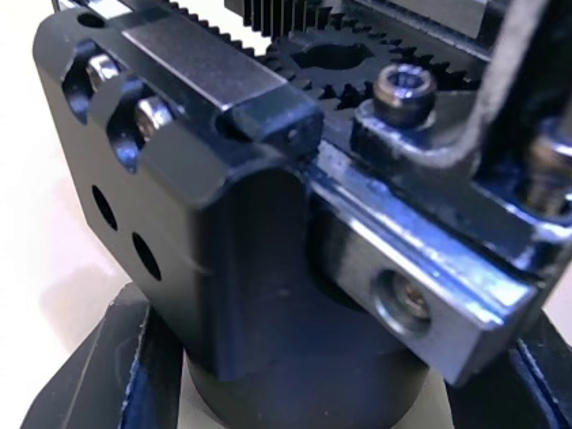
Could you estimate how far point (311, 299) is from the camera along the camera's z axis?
0.060 m

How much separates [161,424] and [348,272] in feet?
0.117

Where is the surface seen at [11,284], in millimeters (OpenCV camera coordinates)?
(-59, 15, 110)

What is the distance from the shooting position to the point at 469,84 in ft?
0.229

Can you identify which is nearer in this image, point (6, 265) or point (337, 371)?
point (337, 371)

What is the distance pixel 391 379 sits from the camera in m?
0.077

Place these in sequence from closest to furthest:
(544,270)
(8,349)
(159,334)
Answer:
(544,270), (159,334), (8,349)

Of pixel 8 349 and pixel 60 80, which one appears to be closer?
pixel 60 80

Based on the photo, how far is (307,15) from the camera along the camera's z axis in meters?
0.080

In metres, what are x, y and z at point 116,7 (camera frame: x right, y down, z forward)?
(-0.023, -0.027, 0.071)

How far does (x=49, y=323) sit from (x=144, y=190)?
0.062 metres

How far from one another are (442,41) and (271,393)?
53mm

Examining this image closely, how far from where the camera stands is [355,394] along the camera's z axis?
0.075 metres

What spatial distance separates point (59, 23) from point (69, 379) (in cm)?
4.4

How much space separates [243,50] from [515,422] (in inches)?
2.25

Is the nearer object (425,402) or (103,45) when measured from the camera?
(103,45)

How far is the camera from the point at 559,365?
0.215 ft

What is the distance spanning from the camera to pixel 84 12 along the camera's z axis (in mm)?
67

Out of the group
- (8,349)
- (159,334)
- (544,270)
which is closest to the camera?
(544,270)

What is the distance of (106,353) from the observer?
0.066 metres

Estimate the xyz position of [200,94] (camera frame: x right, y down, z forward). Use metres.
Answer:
(-0.009, -0.012, 0.054)

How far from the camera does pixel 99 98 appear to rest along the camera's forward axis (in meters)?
0.060

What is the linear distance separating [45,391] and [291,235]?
1.44 inches
